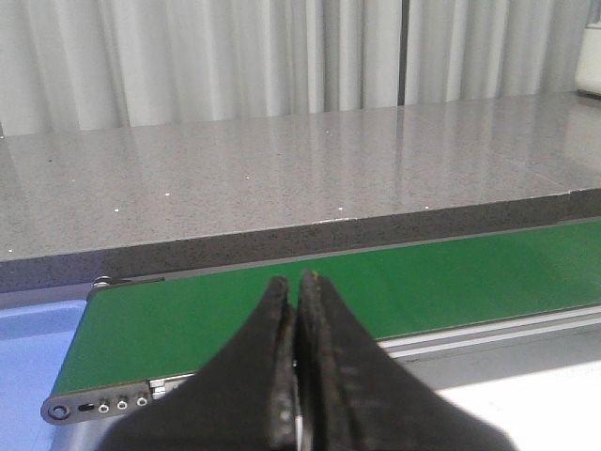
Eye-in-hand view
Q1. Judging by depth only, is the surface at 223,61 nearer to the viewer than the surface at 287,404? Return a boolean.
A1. false

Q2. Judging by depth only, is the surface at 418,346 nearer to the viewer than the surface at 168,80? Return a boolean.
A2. true

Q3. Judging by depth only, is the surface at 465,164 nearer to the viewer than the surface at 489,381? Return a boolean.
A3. false

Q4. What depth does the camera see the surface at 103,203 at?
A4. Around 66.2 cm.

